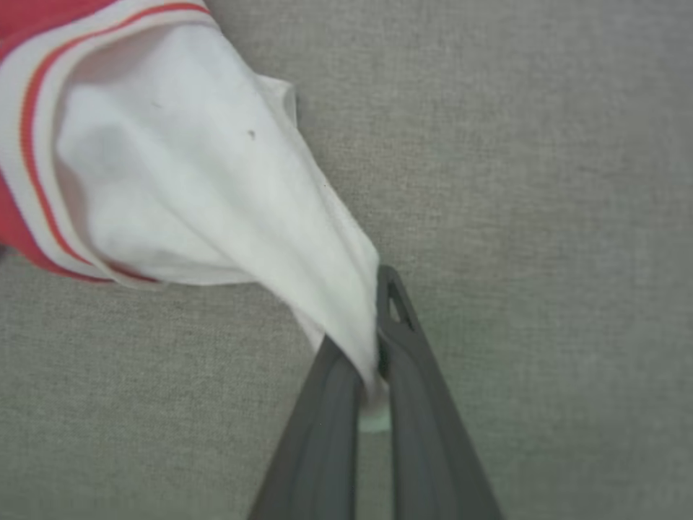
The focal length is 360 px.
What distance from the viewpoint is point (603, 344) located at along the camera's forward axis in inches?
4.94

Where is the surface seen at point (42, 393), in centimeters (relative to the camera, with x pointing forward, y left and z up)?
(14.0, 11.8, -5.2)

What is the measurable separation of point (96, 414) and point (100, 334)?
1.20 inches

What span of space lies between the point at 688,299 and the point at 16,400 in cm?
26.6

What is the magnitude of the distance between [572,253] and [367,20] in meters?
0.131

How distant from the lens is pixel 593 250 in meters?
0.130

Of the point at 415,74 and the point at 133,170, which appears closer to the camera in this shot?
the point at 133,170

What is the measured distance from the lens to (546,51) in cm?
14.7

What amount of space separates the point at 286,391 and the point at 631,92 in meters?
0.192

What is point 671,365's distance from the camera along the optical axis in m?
0.123

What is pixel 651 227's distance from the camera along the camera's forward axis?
0.428 feet

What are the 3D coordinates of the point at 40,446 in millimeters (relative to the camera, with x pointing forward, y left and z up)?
(140, 119, -73)

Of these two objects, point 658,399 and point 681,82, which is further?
point 681,82

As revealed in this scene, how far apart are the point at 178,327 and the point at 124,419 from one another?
4.1 cm

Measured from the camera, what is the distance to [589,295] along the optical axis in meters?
0.128

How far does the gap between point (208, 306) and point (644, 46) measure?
22.4 cm

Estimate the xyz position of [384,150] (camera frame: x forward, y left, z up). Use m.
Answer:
(0.140, -0.015, 0.044)

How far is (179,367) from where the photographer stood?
0.444 feet

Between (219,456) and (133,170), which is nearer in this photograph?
(133,170)

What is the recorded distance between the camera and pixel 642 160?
13.5 cm

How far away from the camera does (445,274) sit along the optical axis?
13.2 cm
